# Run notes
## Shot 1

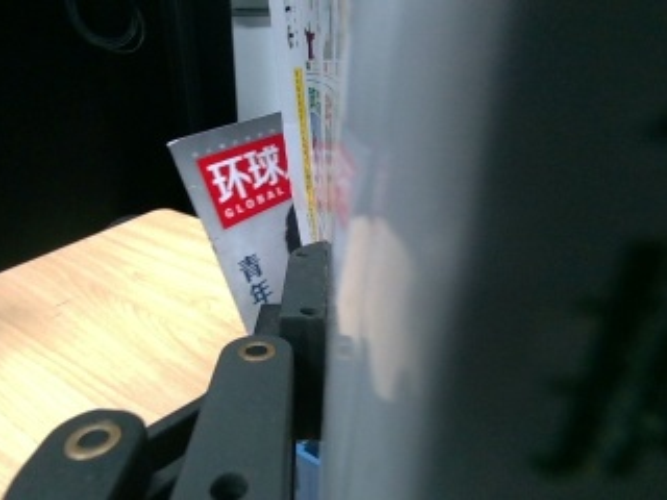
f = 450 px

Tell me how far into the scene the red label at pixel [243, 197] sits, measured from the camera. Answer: 31.5 cm.
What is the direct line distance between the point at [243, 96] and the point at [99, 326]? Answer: 147.4 cm.
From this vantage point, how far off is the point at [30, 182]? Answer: 140.4 cm.
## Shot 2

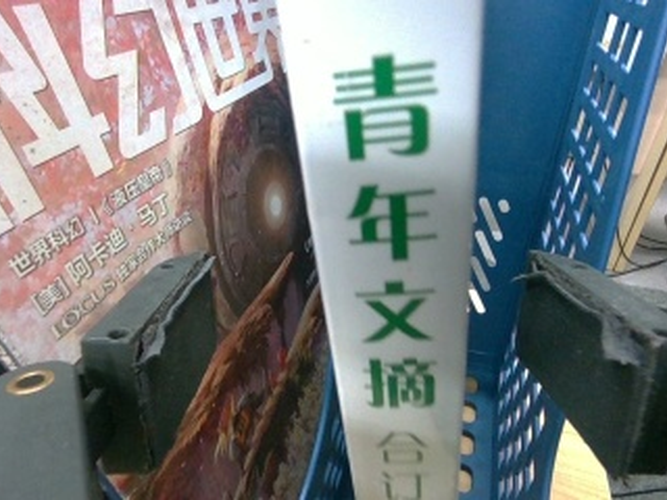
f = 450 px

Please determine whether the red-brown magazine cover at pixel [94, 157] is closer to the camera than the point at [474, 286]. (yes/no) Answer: Yes.
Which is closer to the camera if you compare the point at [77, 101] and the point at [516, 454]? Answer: The point at [77, 101].
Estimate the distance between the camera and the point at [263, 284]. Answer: 19.3 cm.
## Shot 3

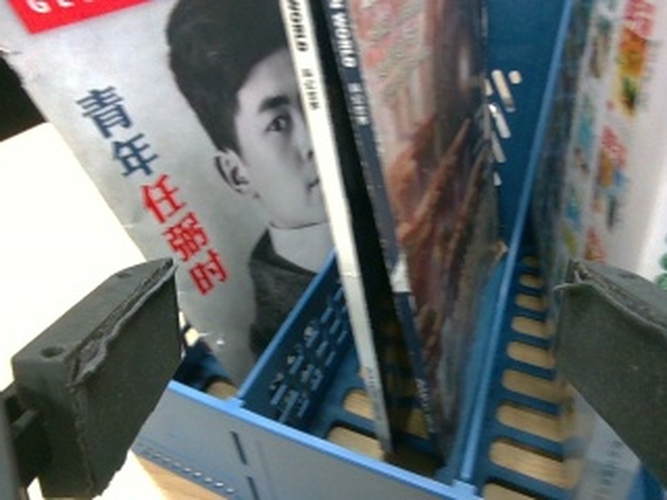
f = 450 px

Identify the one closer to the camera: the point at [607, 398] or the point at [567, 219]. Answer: The point at [607, 398].
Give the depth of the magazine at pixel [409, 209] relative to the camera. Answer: 16.4 cm.
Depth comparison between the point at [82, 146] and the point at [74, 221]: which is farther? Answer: The point at [74, 221].
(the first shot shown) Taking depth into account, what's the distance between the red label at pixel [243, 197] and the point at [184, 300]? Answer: 30.7 cm.
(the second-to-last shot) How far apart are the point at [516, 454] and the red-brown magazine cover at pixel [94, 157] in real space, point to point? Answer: 21.2 cm.
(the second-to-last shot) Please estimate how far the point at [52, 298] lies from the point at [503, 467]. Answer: 22.4 cm.
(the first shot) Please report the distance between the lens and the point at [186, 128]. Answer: 171.3 cm.
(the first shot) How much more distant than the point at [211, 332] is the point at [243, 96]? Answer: 129.9 cm.
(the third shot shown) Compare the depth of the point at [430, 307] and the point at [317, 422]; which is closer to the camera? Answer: The point at [430, 307].
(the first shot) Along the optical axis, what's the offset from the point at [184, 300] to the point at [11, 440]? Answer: -18.5 cm.
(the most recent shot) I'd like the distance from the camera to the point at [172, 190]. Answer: 19.4 cm.
